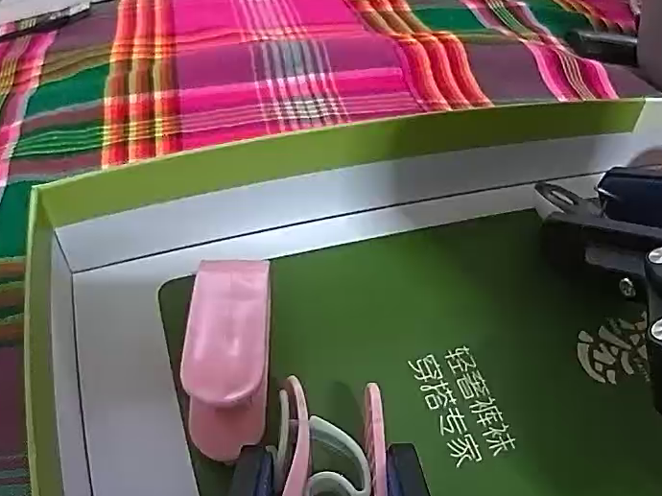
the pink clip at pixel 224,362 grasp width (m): 0.018
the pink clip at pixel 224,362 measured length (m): 0.047
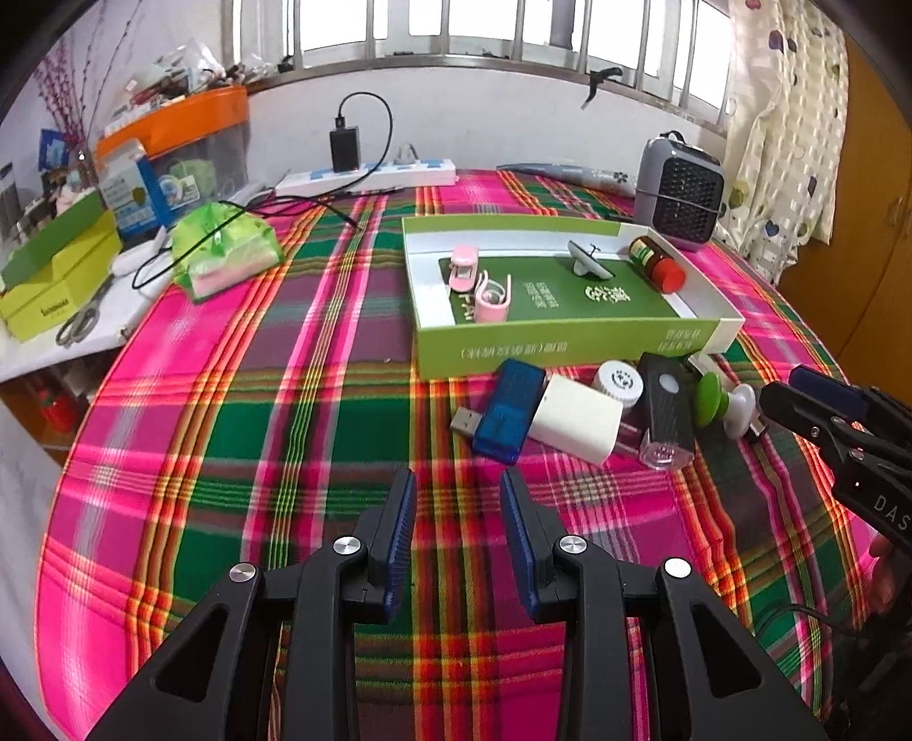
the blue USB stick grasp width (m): 0.021
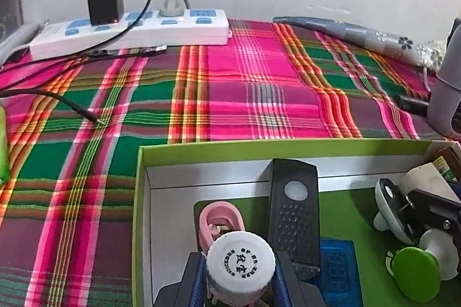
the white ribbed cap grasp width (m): 0.026
